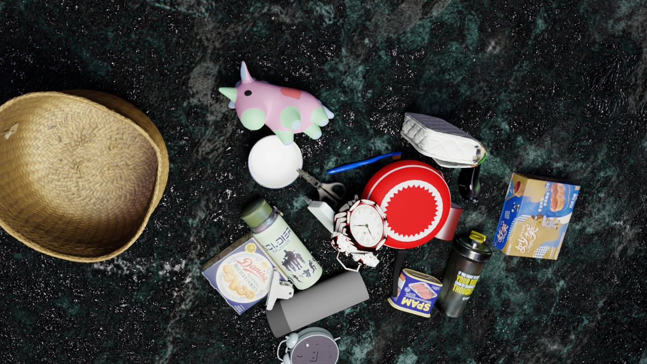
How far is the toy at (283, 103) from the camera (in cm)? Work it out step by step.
Opposite edges: (218, 88), (320, 136)
Actual size across the line of sight ≈ 23.5 cm
Size in pixels = √((320 − 218)² + (136 − 88)²) = 113 px
Focal length ≈ 460 px
Depth = focal length × actual size ÷ size in pixels = 460 × 23.5 ÷ 113 = 95.7 cm
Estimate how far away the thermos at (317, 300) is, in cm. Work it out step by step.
Opposite edges: (268, 323), (364, 281)
Actual size across the line of sight ≈ 25.2 cm
Size in pixels = √((364 − 268)² + (323 − 281)²) = 105 px
Depth = focal length × actual size ÷ size in pixels = 460 × 25.2 ÷ 105 = 110.4 cm
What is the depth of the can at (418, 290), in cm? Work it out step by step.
Opposite edges: (387, 298), (430, 316)
Actual size across the line of sight ≈ 11.8 cm
Size in pixels = √((430 − 387)² + (316 − 298)²) = 47 px
Depth = focal length × actual size ÷ size in pixels = 460 × 11.8 ÷ 47 = 115.5 cm
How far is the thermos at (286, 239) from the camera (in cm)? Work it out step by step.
Opposite edges: (251, 203), (312, 285)
Actual size across the line of sight ≈ 23.6 cm
Size in pixels = √((312 − 251)² + (285 − 203)²) = 102 px
Depth = focal length × actual size ÷ size in pixels = 460 × 23.6 ÷ 102 = 106.4 cm
